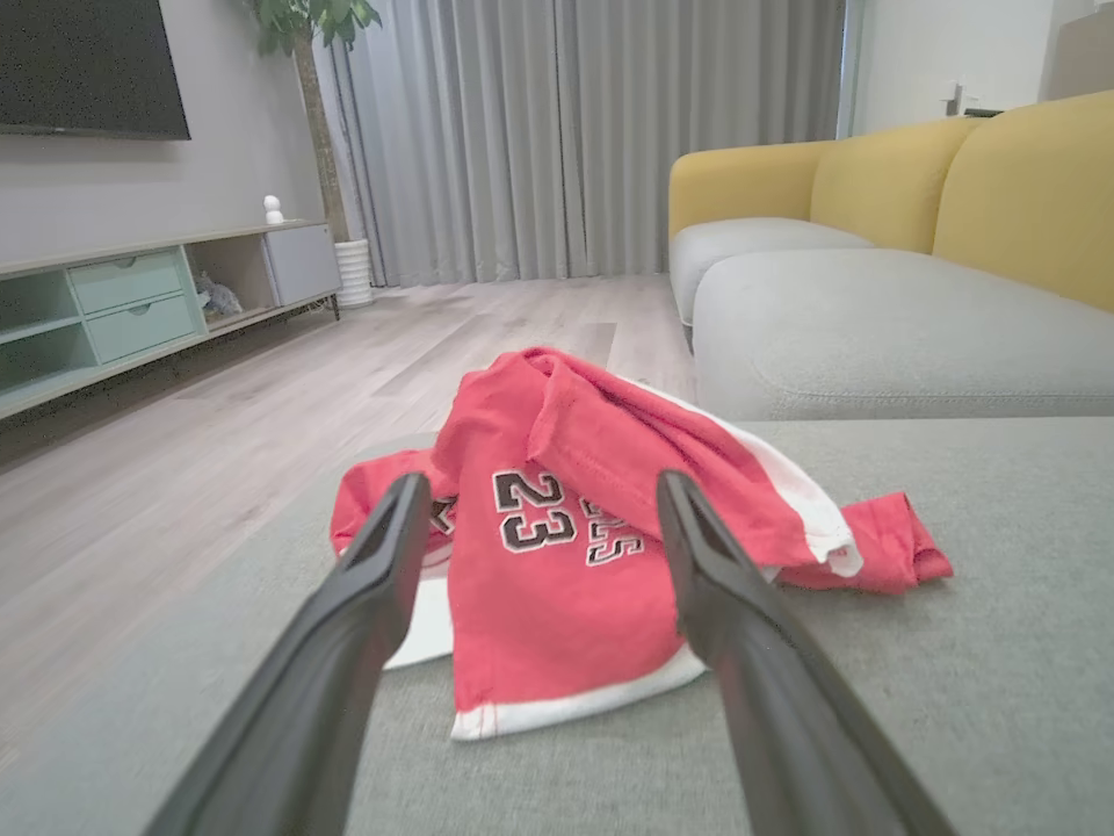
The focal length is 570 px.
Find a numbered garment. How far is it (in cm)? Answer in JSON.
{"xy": [547, 590], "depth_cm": 22.5}
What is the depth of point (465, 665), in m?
0.226
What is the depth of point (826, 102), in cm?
306.9
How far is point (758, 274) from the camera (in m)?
1.180
